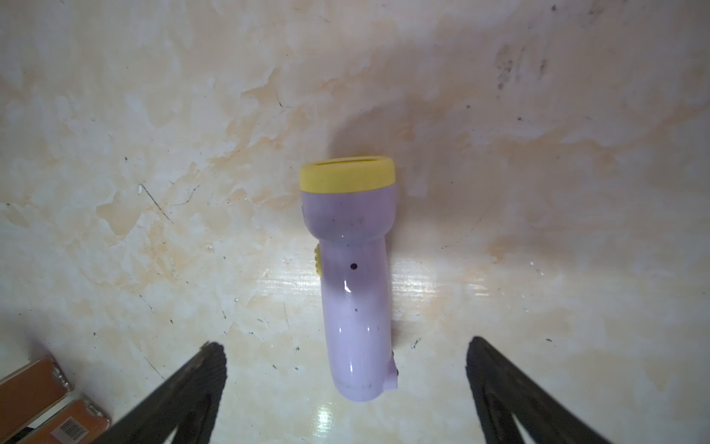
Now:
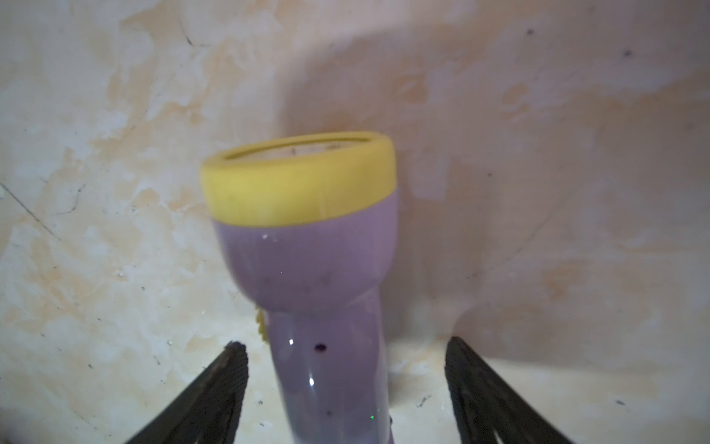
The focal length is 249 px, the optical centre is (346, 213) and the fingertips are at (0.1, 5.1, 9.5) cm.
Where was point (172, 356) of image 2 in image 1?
[236, 311]
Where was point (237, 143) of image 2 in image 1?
[303, 161]
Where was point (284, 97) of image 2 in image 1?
[332, 136]
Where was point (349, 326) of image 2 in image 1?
[369, 255]
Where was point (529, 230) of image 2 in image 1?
[477, 217]
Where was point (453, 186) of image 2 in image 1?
[430, 189]
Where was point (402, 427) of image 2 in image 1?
[402, 366]
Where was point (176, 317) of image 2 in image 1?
[244, 279]
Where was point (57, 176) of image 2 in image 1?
[181, 180]
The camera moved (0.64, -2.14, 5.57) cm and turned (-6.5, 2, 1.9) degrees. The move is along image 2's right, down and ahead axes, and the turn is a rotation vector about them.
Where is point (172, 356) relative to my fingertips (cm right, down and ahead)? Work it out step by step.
Same point in image 1: (236, 311)
Lens distortion: small
Corrected for the turn = (236, 311) rotated by (6.5, -2, -1.9) degrees = (233, 284)
Parallax in y = 284 − 356 = -72 px
Pixels from centre = 284 − 213 = 71 px
Depth = (focal length × move down − pixels from centre × move ahead) / parallax = (249 × (-2.14) − 71 × 5.57) / (-72) = (-532.86 − 395.47) / (-72) = -928.33 / (-72) = 12.9 cm
Right of the camera ≈ -9.0 cm
Down from the camera ≈ 6.9 cm
From the fingertips = (right, down, depth) − fingertips = (-9.0, 6.9, 12.9) − (0.1, 5.1, 9.5) = (-9.1, 1.8, 3.4) cm
Between the fingers? no
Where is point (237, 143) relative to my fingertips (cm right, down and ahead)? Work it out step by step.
Same point in image 1: (303, 161)
Lens distortion: small
Corrected for the turn = (303, 161) rotated by (6.5, -2, -1.9) degrees = (290, 132)
Parallax in x = 290 − 237 = 53 px
Pixels from centre = 290 − 346 = -56 px
Depth = (focal length × move right − pixels from centre × move ahead) / parallax = (249 × 0.64 − (-56) × 5.57) / 53 = (159.36 − (-311.92)) / 53 = 471.28 / 53 = 8.9 cm
Right of the camera ≈ -3.9 cm
Down from the camera ≈ -2.3 cm
From the fingertips = (right, down, depth) − fingertips = (-3.9, -2.3, 8.9) − (0.1, 5.1, 9.5) = (-4.0, -7.4, -0.6) cm
Between the fingers? no
